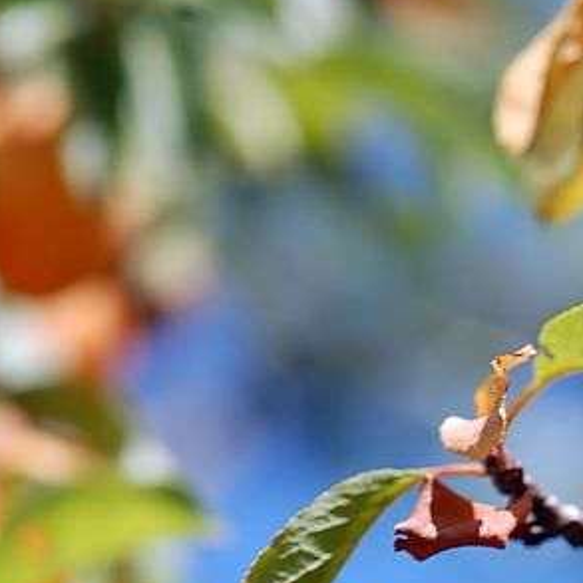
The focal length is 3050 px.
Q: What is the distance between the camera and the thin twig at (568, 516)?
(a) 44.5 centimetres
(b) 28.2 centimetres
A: (a)
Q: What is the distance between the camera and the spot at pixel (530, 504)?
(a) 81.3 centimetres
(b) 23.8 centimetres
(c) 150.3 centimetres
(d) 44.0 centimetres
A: (d)
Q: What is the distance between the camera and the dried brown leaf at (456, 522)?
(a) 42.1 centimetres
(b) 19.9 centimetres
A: (a)
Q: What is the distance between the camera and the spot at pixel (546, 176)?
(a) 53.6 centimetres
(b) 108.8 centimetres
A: (a)
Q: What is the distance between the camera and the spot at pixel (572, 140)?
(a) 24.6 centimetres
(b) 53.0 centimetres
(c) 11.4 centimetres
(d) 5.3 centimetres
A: (b)
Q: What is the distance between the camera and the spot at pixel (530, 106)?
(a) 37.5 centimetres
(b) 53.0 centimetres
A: (b)
